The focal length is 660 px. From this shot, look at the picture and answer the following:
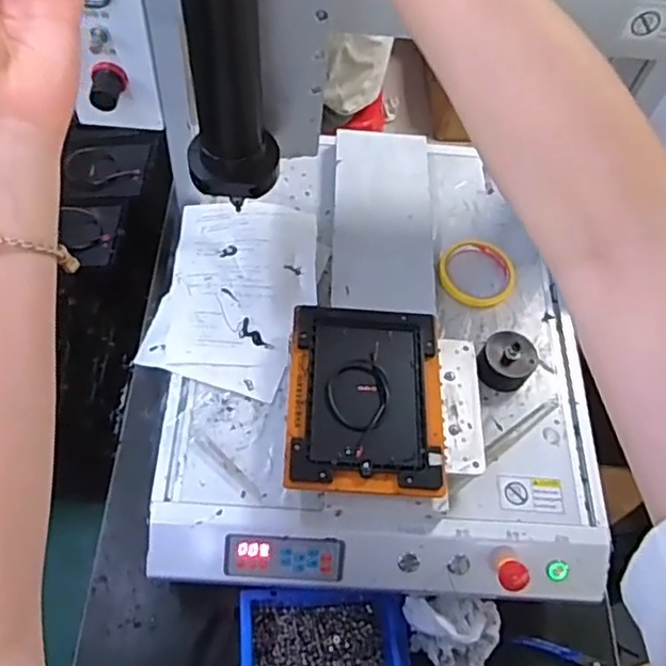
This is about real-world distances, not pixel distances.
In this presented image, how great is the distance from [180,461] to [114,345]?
0.261m

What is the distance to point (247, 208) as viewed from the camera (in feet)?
2.752

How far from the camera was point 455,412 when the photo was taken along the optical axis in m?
0.684

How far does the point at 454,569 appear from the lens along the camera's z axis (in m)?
0.667

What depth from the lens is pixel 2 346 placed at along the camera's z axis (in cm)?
28.5

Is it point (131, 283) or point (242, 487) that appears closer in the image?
point (242, 487)

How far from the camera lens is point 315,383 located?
663 millimetres

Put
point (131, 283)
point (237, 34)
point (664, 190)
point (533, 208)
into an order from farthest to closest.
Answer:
point (131, 283) > point (237, 34) > point (533, 208) > point (664, 190)

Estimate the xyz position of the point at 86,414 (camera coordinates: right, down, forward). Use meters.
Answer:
(-0.302, 0.100, 0.798)

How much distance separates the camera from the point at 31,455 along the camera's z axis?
0.299 m

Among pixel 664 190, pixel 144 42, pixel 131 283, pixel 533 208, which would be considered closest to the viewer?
pixel 664 190

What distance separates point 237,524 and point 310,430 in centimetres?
12.2

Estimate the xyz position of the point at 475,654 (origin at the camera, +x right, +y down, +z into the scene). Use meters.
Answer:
(0.158, 0.357, 0.736)

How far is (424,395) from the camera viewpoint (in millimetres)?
681

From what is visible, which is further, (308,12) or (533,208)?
(308,12)

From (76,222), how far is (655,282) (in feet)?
2.501

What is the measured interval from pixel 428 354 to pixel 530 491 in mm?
177

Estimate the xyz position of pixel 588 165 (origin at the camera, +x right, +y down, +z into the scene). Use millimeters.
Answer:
(109, -71, 285)

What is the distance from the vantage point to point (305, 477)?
622 millimetres

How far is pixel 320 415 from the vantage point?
64.9 centimetres

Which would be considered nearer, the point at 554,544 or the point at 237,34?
the point at 237,34

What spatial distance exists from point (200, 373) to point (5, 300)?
44.1cm

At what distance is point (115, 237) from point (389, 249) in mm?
360
